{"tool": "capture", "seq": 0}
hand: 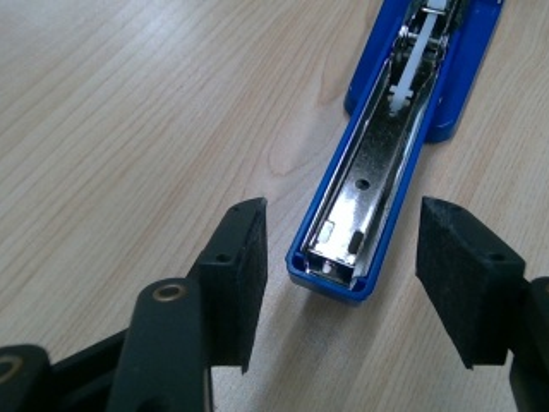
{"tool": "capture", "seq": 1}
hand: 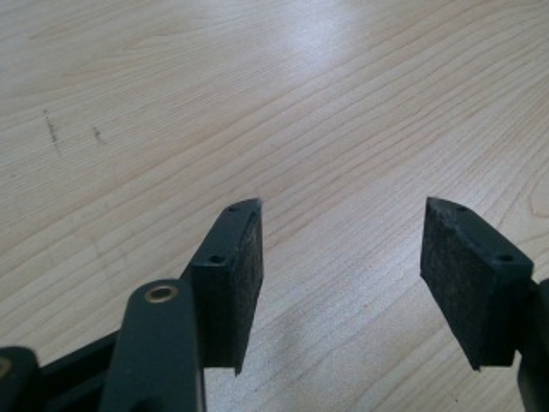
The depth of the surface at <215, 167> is 18.8 centimetres.
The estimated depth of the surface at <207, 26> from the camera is 25.3 centimetres.
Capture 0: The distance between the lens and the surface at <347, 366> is 12.2 centimetres.
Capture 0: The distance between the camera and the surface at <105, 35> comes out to 20.5 centimetres.
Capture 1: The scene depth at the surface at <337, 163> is 18.1 centimetres.
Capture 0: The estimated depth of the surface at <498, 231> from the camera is 13.6 centimetres.
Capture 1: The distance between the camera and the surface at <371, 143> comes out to 18.5 centimetres.
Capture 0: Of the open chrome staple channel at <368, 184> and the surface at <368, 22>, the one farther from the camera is the surface at <368, 22>.
